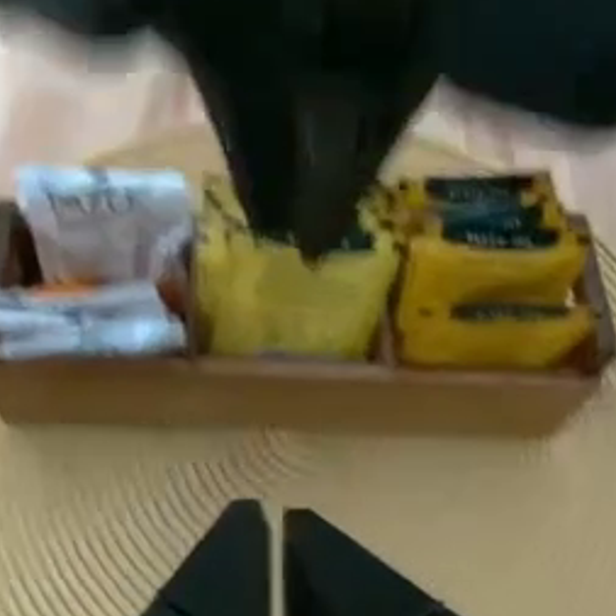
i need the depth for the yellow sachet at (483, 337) ~29.3 centimetres
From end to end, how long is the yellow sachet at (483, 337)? ~6.7 centimetres
